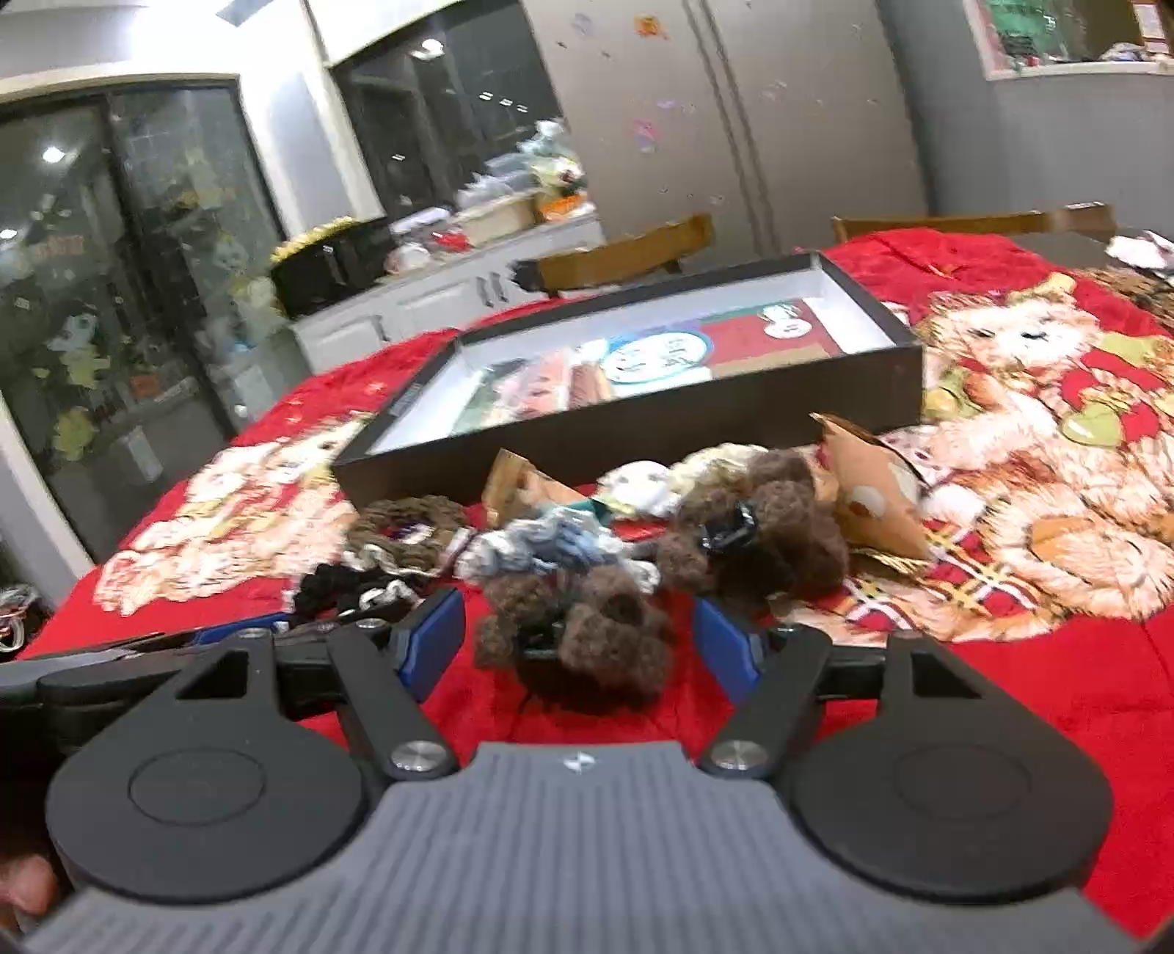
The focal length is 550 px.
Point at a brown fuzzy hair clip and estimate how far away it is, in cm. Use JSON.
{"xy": [756, 538], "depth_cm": 15.0}
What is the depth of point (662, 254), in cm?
107.2
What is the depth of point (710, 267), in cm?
136.1
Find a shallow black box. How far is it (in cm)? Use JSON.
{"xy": [870, 385], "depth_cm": 21.8}
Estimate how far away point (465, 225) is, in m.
1.824
